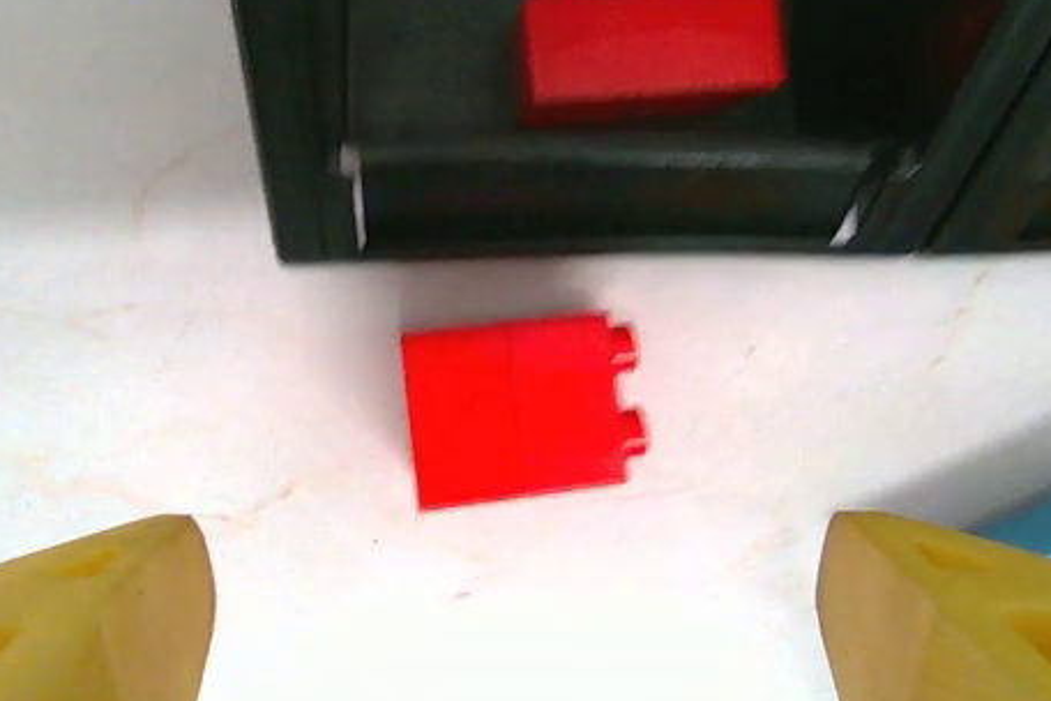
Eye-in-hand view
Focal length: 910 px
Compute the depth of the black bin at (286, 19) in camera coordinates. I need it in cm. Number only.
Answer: 12
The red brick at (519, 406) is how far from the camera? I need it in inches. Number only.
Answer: 6
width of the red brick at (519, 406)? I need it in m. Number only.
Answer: 0.04
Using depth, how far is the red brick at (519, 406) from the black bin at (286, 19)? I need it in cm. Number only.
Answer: 8
